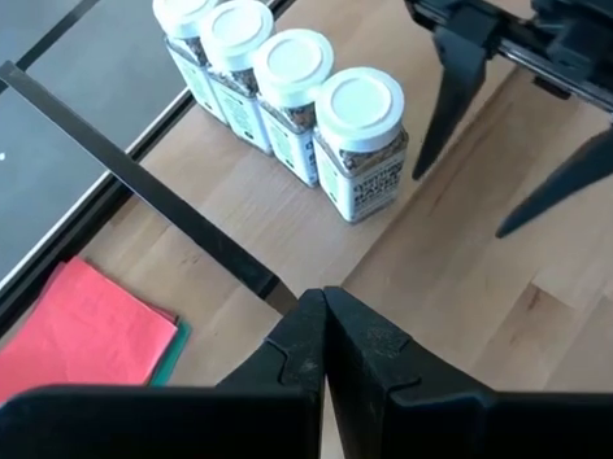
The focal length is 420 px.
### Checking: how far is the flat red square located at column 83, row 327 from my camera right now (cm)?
32.9

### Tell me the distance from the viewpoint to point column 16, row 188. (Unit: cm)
139.6

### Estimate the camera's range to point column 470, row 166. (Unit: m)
0.359

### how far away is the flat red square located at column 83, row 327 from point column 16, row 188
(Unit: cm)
137.2

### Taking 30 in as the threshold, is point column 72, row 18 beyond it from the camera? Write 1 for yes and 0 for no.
1

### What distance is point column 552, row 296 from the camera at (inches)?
12.4

